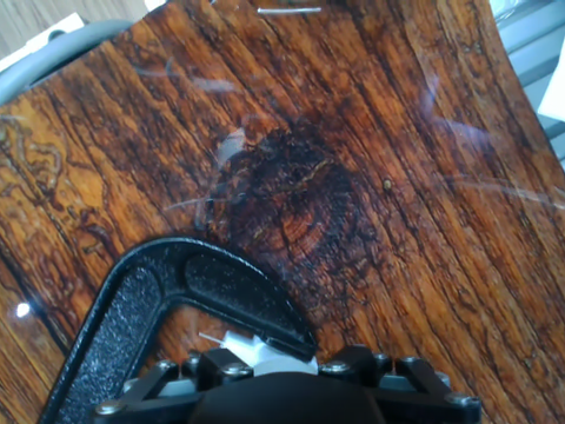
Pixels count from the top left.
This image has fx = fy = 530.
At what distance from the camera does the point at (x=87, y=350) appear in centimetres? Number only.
34.1

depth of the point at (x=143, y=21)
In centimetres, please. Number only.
31.3

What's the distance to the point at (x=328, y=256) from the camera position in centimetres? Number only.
35.3

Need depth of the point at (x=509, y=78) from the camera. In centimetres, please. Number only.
34.0

